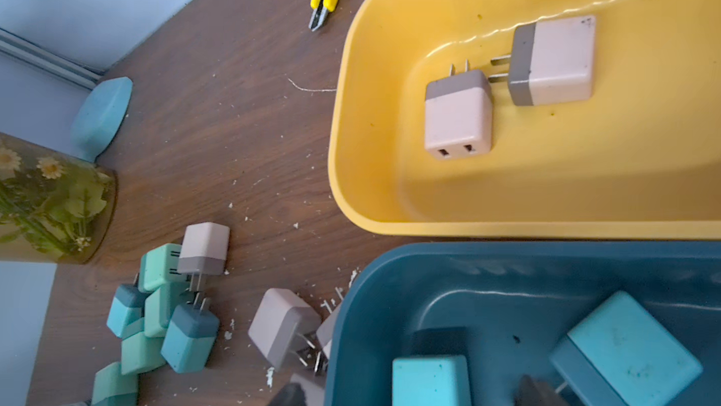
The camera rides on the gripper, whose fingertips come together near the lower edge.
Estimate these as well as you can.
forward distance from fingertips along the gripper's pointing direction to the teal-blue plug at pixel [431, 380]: 2.6 inches.
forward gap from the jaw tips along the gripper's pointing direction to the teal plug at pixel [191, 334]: 6.6 inches.
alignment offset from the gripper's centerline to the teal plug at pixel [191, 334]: Left 7.6 inches / down 5.8 inches.
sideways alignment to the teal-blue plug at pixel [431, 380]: Right 0.6 inches.
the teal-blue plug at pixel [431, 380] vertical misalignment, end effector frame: Down 3.0 inches.
